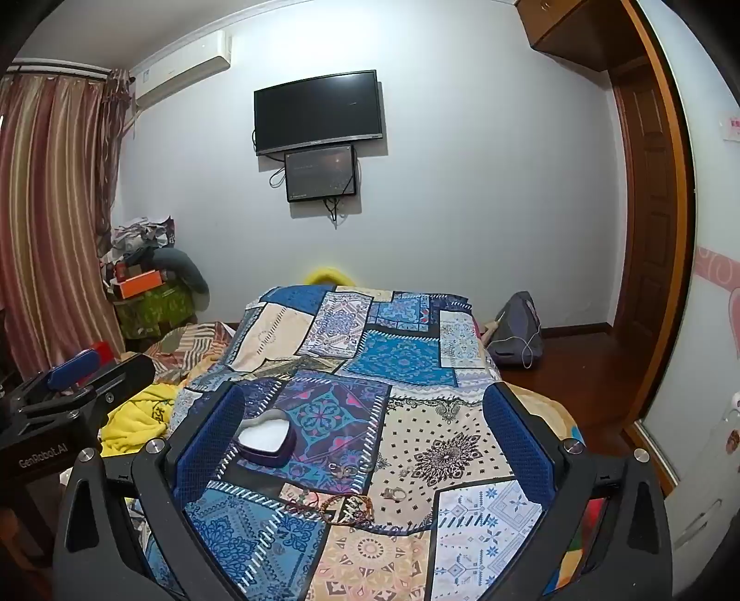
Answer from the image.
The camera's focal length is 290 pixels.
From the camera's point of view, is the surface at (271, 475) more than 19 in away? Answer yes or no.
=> no
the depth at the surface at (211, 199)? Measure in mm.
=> around 1587 mm
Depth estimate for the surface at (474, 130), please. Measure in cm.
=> around 131.2 cm
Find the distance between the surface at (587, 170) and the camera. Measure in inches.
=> around 49.9 in
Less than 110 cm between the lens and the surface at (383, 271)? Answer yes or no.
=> no
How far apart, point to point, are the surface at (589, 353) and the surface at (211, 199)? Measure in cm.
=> around 269.9 cm
